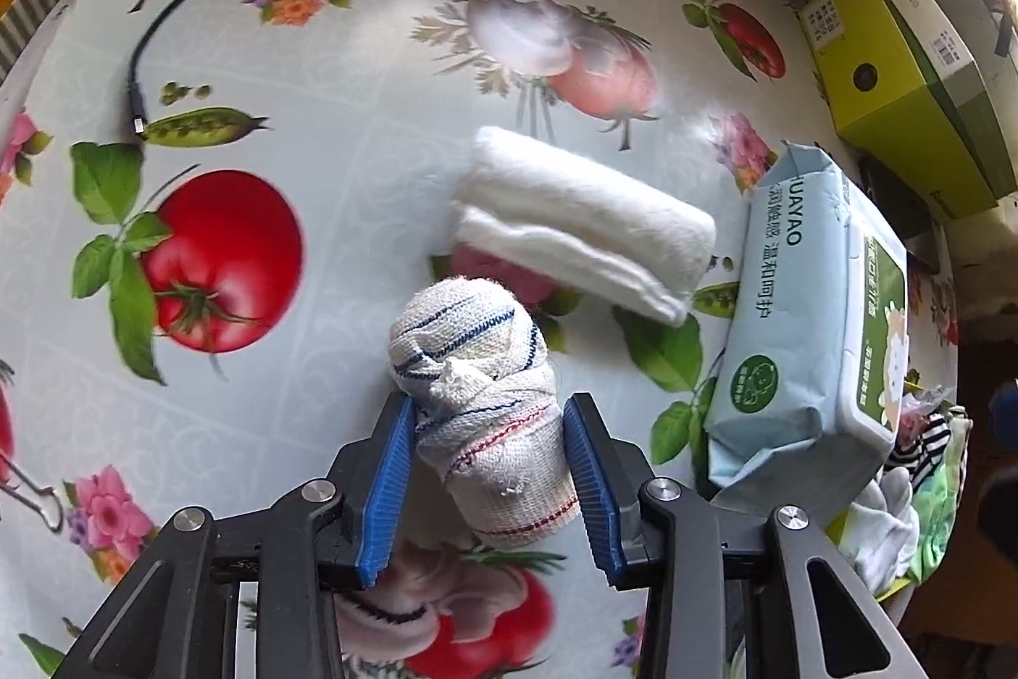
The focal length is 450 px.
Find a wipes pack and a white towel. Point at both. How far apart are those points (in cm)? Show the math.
Wipes pack: pixel (804, 412), depth ≈ 12.8 cm
White towel: pixel (554, 212), depth ≈ 14.2 cm
Offset in the image plane ≈ 11.7 cm
Depth offset = 14.2 − 12.8 = 1.4 cm
Total distance = √(offset in the image plane² + depth offset²) = √(11.7² + 1.4²) = 11.8 cm
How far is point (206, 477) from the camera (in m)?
0.127
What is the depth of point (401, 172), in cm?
16.2
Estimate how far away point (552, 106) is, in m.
0.183
